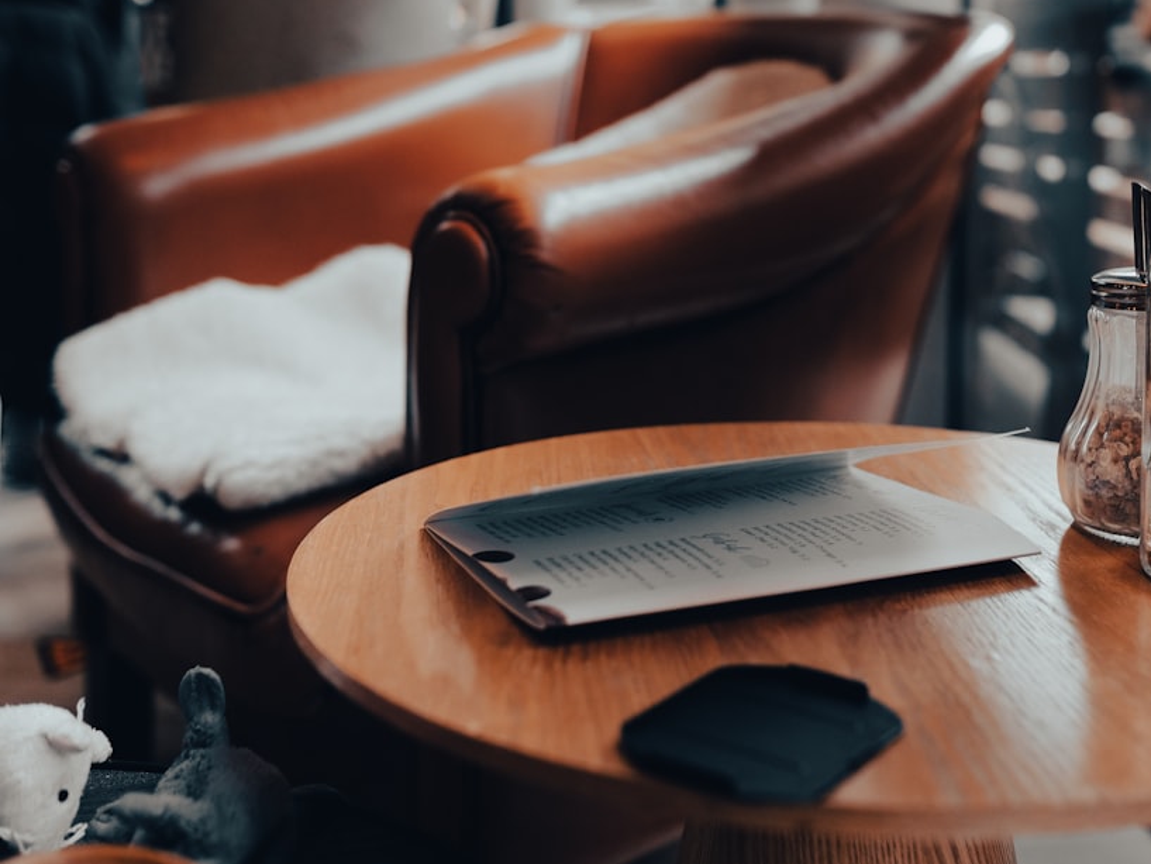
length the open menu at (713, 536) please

0.28 meters

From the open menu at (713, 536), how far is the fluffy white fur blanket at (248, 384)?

0.70 meters

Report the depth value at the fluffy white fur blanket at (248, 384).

1.54 meters

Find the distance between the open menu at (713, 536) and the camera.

0.94 meters

